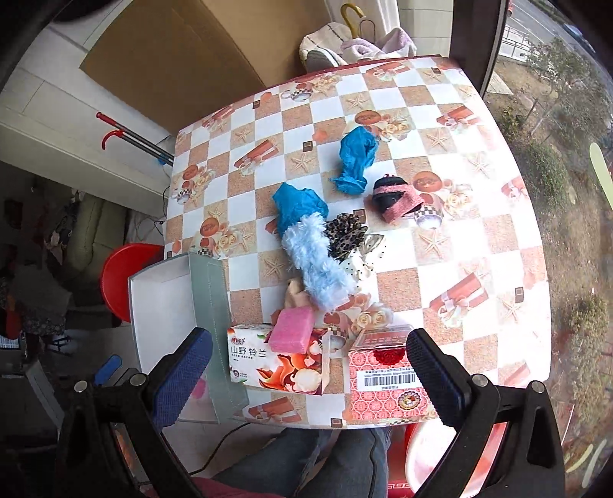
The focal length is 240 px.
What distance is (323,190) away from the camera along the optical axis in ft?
1.307

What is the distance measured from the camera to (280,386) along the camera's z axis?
1.008 ft

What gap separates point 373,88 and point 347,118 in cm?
10.7

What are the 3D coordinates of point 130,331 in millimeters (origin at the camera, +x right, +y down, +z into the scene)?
(-1282, 500, 1279)

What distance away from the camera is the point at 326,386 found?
0.347 m

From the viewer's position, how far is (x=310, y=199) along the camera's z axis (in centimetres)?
35.1

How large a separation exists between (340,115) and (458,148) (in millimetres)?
238

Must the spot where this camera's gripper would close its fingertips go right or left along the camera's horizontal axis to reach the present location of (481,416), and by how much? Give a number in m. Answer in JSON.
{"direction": "right", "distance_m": 0.052}

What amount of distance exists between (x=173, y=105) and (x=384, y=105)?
0.796 metres

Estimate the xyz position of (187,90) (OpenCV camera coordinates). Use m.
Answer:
(-0.423, -0.597, 0.581)

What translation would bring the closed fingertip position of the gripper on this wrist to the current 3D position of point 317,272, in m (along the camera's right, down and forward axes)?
(0.009, -0.022, 0.179)

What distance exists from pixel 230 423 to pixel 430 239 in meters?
1.241

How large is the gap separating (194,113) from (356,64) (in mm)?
660

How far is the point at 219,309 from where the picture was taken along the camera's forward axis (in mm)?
392

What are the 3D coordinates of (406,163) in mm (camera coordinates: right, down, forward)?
(169, -170, 361)

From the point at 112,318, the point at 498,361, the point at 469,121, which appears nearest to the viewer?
the point at 498,361

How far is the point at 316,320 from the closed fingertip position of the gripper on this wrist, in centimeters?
25.0

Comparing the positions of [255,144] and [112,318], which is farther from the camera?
[112,318]

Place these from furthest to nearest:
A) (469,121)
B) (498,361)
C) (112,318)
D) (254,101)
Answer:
1. (112,318)
2. (254,101)
3. (469,121)
4. (498,361)

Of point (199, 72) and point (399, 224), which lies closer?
point (399, 224)

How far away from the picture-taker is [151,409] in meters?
0.055

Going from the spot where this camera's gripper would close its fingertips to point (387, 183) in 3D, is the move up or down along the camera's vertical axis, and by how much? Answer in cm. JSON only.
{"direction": "up", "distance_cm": 15.0}

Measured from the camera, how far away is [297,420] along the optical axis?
13.69 inches

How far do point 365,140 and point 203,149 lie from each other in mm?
404

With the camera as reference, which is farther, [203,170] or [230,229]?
[203,170]

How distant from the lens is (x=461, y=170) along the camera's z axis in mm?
329

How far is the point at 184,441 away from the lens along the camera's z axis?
1.034 metres
